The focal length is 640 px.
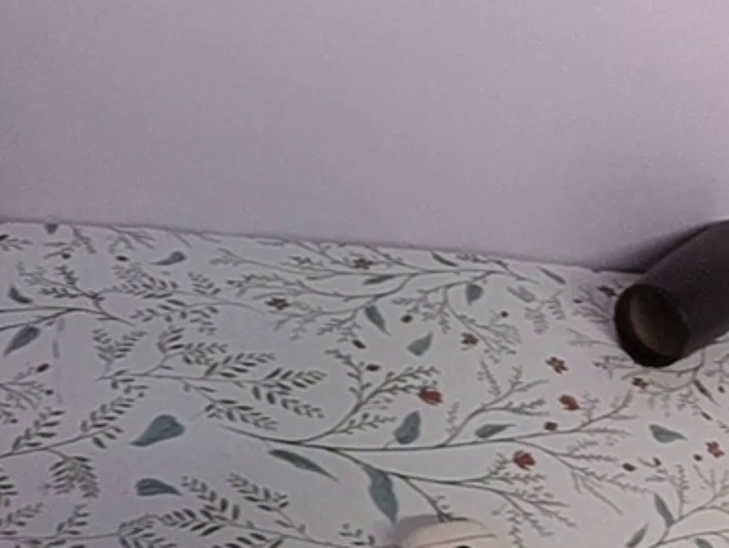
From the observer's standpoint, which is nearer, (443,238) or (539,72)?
(539,72)

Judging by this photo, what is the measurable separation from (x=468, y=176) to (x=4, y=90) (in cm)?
37.4

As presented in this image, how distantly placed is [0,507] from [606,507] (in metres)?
0.348

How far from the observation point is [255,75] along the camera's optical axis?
0.444 metres

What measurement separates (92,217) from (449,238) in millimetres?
305

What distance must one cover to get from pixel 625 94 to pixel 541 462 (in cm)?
31.8

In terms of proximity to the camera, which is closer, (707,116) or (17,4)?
(17,4)

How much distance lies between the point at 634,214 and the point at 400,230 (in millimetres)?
233

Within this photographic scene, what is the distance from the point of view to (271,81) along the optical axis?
44.9 cm

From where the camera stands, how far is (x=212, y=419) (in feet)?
1.166

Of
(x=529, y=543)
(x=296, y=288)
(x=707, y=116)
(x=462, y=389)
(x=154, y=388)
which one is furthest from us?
(x=707, y=116)

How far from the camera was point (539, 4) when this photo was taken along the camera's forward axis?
1.454 feet

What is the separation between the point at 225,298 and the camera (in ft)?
1.470

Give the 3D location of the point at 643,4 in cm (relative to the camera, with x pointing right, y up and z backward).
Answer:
(22.4, 22.0, -45.1)

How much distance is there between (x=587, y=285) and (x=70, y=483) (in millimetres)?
469

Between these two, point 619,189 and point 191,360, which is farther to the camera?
point 619,189

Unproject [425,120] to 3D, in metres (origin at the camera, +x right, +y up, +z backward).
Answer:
(0.047, 0.120, -0.489)

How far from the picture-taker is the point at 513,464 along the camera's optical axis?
375mm

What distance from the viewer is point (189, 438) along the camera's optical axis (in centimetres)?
34.0

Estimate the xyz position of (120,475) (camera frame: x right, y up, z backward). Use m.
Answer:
(-0.130, -0.106, -0.309)

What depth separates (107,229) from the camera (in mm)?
485

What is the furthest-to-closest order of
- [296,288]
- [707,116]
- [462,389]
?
[707,116] → [296,288] → [462,389]

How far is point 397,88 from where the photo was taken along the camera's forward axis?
1.540 ft
